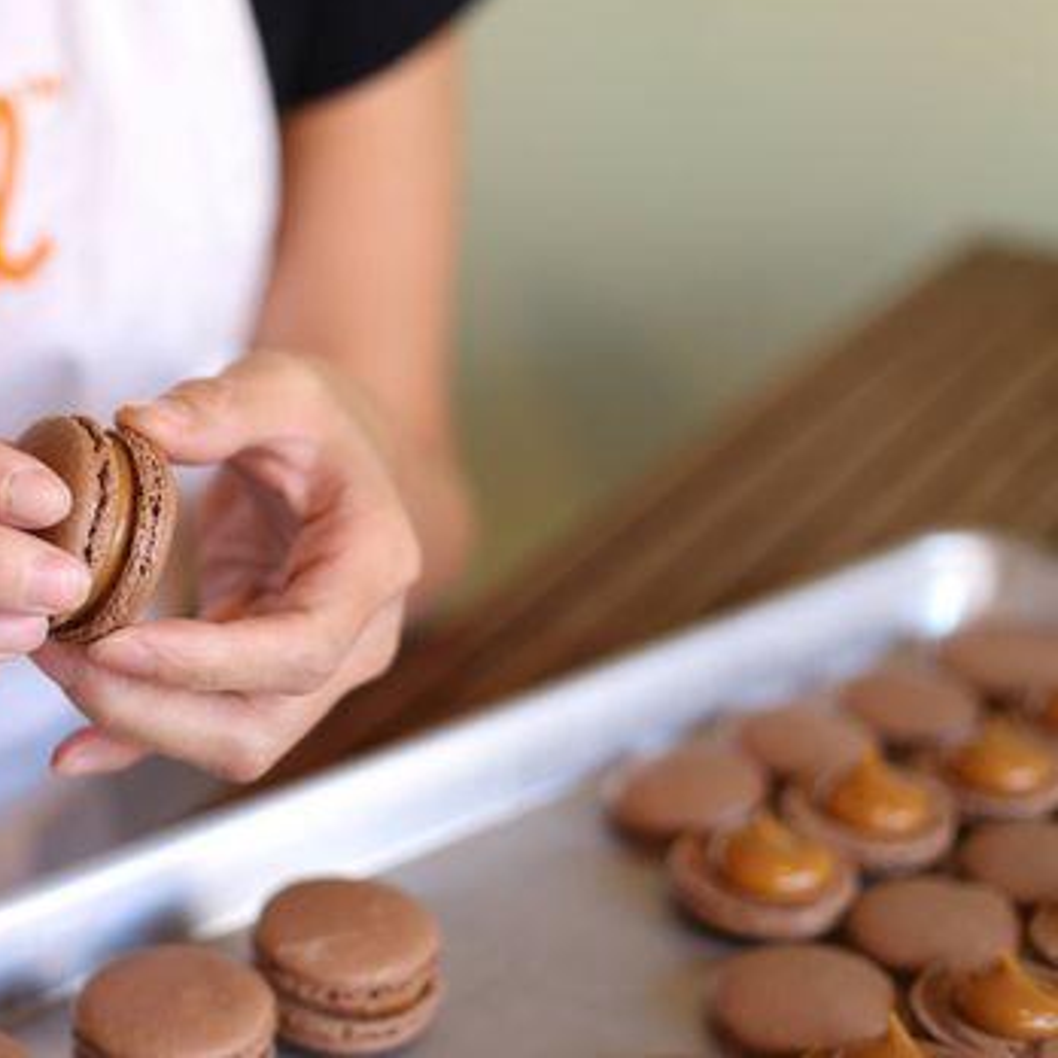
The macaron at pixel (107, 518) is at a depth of 71.1 cm.
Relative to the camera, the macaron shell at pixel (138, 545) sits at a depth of 71.7 cm.
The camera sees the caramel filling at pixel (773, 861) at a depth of 80.9 cm.
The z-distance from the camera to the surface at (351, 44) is 95.1 cm.
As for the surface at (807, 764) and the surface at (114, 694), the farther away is the surface at (807, 764).
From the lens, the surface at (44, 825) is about 93.7 cm away.
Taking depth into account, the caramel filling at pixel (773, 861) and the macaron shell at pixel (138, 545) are 18.9 cm apart.
